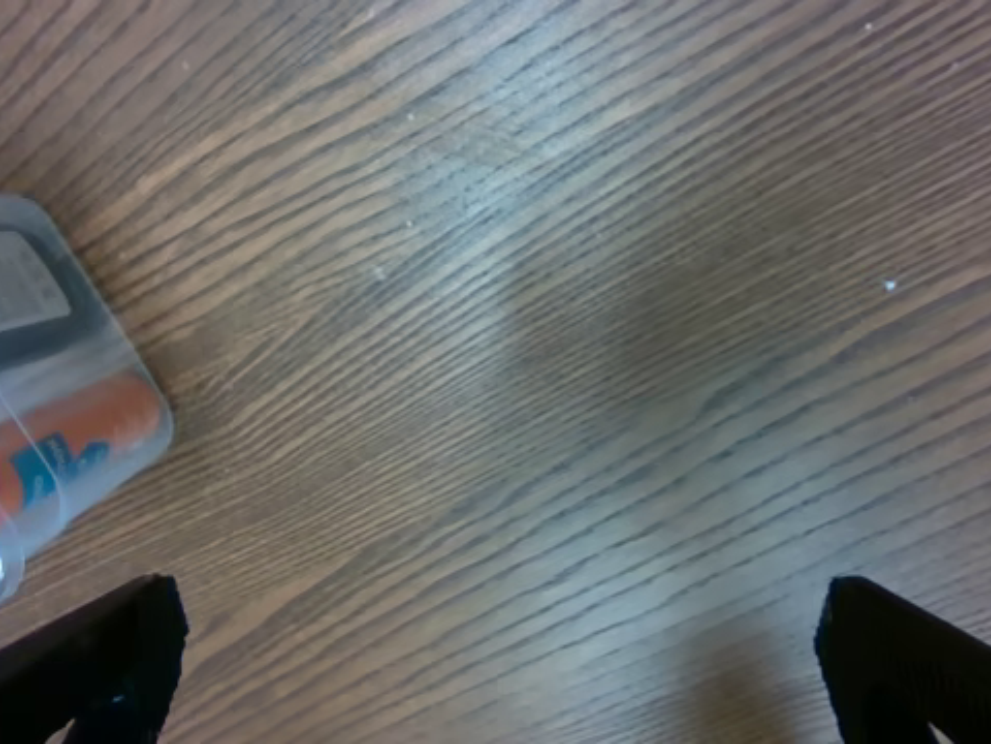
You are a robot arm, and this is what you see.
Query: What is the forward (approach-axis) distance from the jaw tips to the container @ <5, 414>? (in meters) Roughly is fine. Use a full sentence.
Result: The along-axis distance from the fingertips to the container @ <5, 414> works out to 0.10 meters.
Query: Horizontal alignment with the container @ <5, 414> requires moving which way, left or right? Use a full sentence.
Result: For alignment with the container @ <5, 414>, the direction of travel is left.
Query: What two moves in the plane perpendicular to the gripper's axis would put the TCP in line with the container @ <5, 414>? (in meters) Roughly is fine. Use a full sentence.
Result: Aligning the claw with the container @ <5, 414> in the gripper frame takes 0.14 meters left and 0.02 meters down.
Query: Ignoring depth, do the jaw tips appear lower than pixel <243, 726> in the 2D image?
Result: No.
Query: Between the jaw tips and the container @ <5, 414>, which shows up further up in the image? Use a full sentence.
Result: The container @ <5, 414> is further up in the image.
